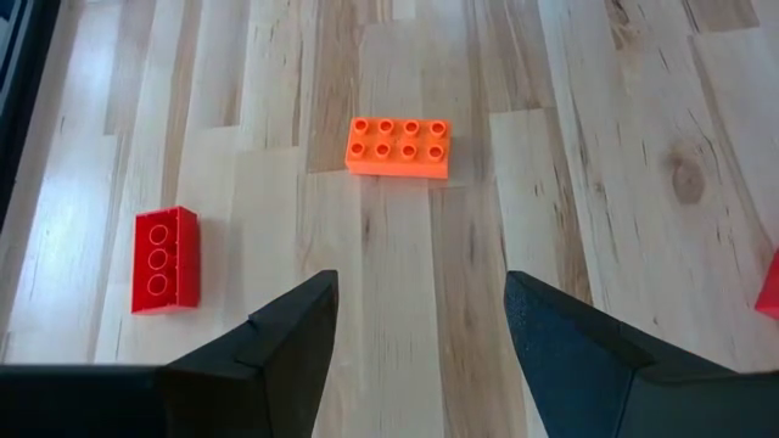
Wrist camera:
Measured end to end, the orange eight-stud block at (398,147) is approximately 63mm.
The width across the orange eight-stud block at (398,147) works out to 35mm.
